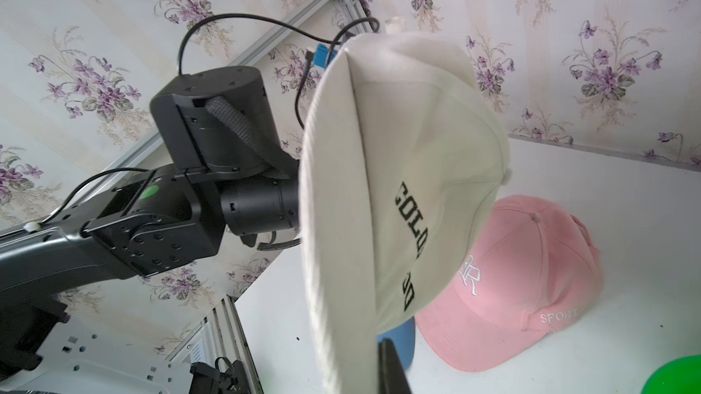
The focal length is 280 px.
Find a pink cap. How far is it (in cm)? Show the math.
Pixel: (525, 285)
Edges: (461, 370), (571, 215)
Size in pixels = sqrt((571 - 461)**2 + (370 - 215)**2) = 190 px
Actual size ~ 24.5 cm
Distance = focal length * actual size / size in pixels = 280 * 24.5 / 190 = 36.1 cm
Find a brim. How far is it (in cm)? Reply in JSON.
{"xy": [473, 345], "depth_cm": 38.4}
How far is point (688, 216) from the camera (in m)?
0.376
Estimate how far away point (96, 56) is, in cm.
50.4
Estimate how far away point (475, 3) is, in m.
0.523
